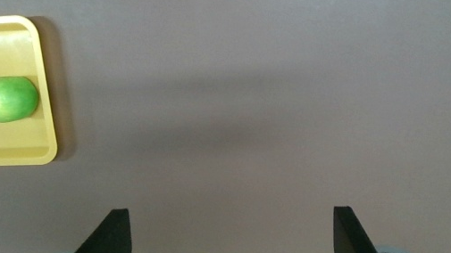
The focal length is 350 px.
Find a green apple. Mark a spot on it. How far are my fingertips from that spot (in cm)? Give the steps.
Where the fingertips would meet: pixel (232, 214), depth ≈ 16.4 cm
Green apple: pixel (5, 98), depth ≈ 55.3 cm
Forward = object depth - fingertip depth = 55.3 - 16.4 = 38.9 cm
Right of the fingertips ≈ -39.2 cm
Down from the fingertips ≈ -4.4 cm
Straight-line distance = sqrt(forward^2 + right^2 + down^2) = sqrt(38.9^2 + (-39.2)^2 + (-4.4)^2) = 55.4 cm
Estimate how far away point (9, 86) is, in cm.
56.1
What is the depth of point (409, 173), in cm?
58.5
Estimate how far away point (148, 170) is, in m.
0.629
